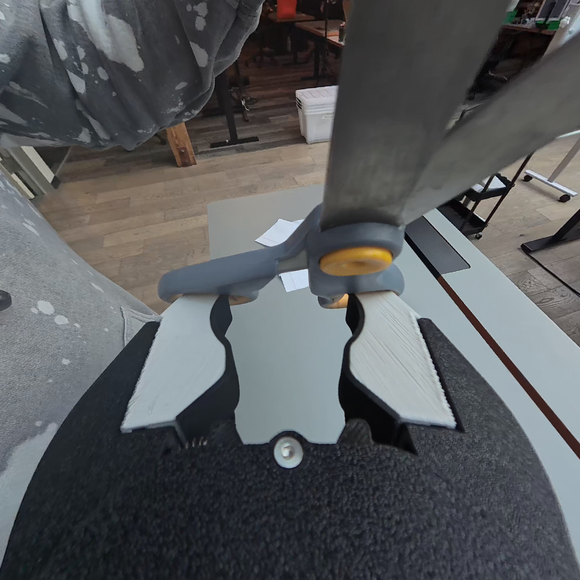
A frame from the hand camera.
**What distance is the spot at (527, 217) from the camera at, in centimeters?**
200.1

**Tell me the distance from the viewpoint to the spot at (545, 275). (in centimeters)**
163.6

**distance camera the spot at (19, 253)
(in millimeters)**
164

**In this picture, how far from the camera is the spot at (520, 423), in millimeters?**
468

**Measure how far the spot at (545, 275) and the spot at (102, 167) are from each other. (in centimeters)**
396.2

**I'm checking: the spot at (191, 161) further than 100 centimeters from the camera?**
yes

